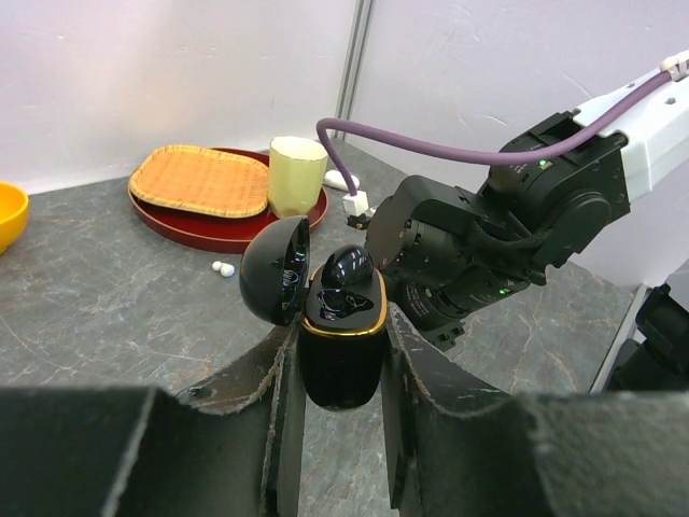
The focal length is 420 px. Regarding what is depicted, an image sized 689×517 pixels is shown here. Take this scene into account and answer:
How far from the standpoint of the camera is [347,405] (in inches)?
4.75

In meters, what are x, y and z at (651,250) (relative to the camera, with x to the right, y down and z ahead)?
(0.513, -0.017, 0.710)

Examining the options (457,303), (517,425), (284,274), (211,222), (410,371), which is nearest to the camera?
(517,425)

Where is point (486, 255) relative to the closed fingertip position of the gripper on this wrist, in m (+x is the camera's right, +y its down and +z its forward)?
(0.093, -0.022, 0.134)

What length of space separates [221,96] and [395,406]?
796 millimetres

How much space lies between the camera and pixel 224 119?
802 mm

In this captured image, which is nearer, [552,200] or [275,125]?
[552,200]

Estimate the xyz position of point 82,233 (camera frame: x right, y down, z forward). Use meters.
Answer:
(-0.346, -0.035, 0.539)

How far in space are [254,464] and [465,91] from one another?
2.895 ft

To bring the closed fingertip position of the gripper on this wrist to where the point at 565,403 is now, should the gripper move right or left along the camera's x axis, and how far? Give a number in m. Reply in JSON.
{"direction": "right", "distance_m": 0.019}

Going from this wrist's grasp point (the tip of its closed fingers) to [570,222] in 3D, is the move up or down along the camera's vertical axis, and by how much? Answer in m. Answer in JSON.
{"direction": "up", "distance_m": 0.042}

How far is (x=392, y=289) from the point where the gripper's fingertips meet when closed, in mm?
223

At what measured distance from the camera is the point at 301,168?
1.940 feet

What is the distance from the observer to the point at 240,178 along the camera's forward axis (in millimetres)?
709

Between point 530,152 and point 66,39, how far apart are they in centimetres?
61.7

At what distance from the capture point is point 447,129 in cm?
87.5

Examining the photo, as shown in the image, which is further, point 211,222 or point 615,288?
point 615,288

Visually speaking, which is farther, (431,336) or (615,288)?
(615,288)

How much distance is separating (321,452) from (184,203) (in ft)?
1.28

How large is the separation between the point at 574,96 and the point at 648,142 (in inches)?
21.28

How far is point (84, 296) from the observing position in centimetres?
45.6

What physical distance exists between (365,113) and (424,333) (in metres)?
0.75

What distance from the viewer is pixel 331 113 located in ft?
3.34

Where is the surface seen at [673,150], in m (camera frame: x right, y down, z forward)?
(0.202, -0.069, 0.261)

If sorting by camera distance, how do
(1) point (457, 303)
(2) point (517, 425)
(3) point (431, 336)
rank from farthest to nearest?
1. (3) point (431, 336)
2. (1) point (457, 303)
3. (2) point (517, 425)

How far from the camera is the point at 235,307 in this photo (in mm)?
490

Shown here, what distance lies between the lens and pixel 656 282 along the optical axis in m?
0.72
